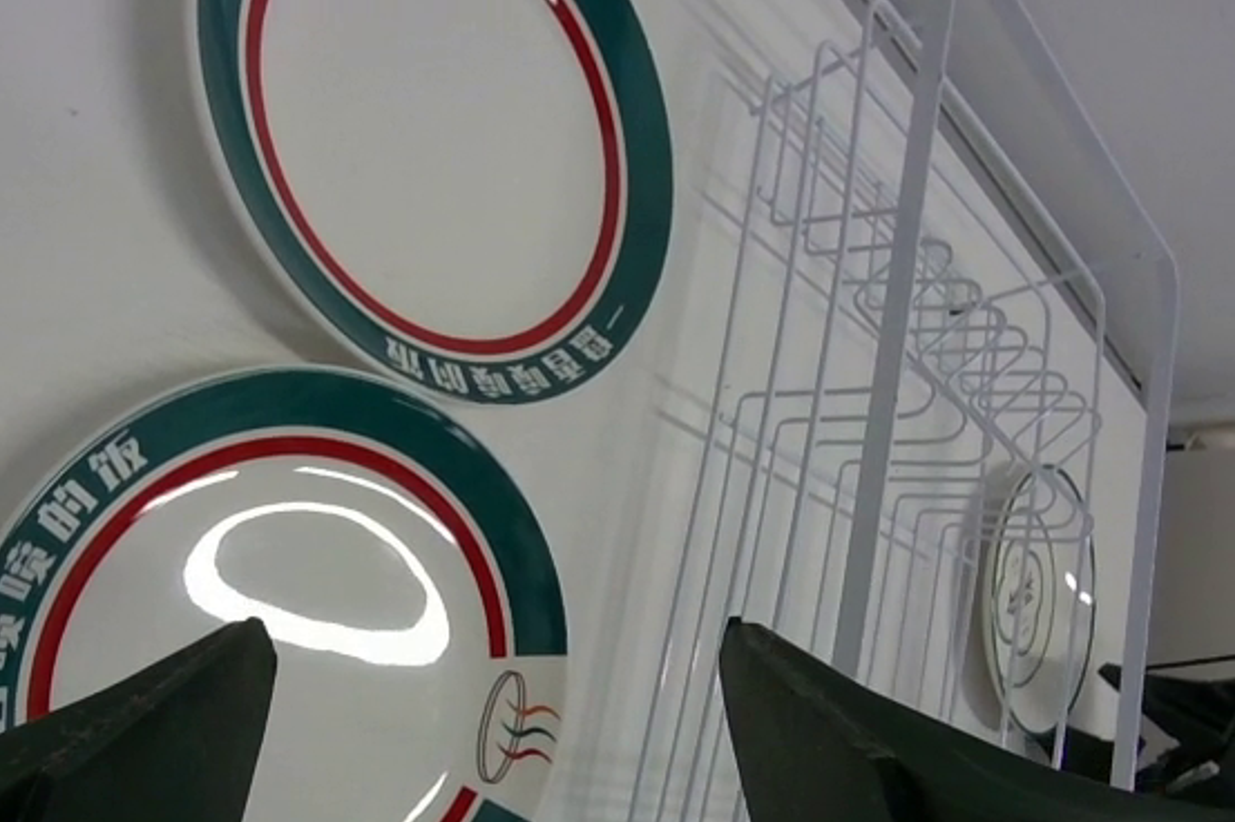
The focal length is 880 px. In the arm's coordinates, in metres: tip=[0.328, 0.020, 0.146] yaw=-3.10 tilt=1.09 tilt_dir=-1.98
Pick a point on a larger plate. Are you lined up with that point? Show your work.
Larger plate: pixel (307, 499)
Going straight down, the gripper lands at: (199, 618)
Offset right in the image ≈ 0.033 m
Offset up in the image ≈ 0.037 m
Image right, in the arm's axes = (cos(yaw), sin(yaw)) = (cos(-3.10), sin(-3.10)) = (-0.999, -0.042)
Image up, in the arm's axes = (-sin(yaw), cos(yaw)) = (0.042, -0.999)
Move = offset right × image right + offset up × image up = 0.033 × (-0.999, -0.042) + 0.037 × (0.042, -0.999) = (-0.031, -0.038) m
Target = tip + move = (0.328, 0.020) + (-0.031, -0.038) = (0.297, -0.018) m
Distance to move = √((-0.031)² + (-0.038)²) = 0.049 m
Lined up (within 0.02 m)? 0.049 ≥ 0.02, so no
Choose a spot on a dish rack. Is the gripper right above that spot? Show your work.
Dish rack: pixel (872, 470)
Going straight down, the gripper lands at: (199, 618)
Offset right in the image ≈ 0.188 m
Offset up in the image ≈ 0.047 m
Image right, in the arm's axes = (cos(yaw), sin(yaw)) = (cos(-3.10), sin(-3.10)) = (-0.999, -0.042)
Image up, in the arm's axes = (-sin(yaw), cos(yaw)) = (0.042, -0.999)
Move = offset right × image right + offset up × image up = 0.188 × (-0.999, -0.042) + 0.047 × (0.042, -0.999) = (-0.186, -0.055) m
Target = tip + move = (0.328, 0.020) + (-0.186, -0.055) = (0.142, -0.035) m
Distance to move = √((-0.186)² + (-0.055)²) = 0.194 m
Lined up (within 0.02 m)? 0.194 ≥ 0.02, so no
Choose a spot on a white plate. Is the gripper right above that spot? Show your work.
White plate: pixel (445, 164)
Going straight down, the gripper lands at: (199, 618)
Offset right in the image ≈ 0.082 m
Offset up in the image ≈ 0.159 m
Image right, in the arm's axes = (cos(yaw), sin(yaw)) = (cos(-3.10), sin(-3.10)) = (-0.999, -0.042)
Image up, in the arm's axes = (-sin(yaw), cos(yaw)) = (0.042, -0.999)
Move = offset right × image right + offset up × image up = 0.082 × (-0.999, -0.042) + 0.159 × (0.042, -0.999) = (-0.075, -0.162) m
Target = tip + move = (0.328, 0.020) + (-0.075, -0.162) = (0.253, -0.142) m
Distance to move = √((-0.075)² + (-0.162)²) = 0.179 m
Lined up (within 0.02 m)? 0.179 ≥ 0.02, so no
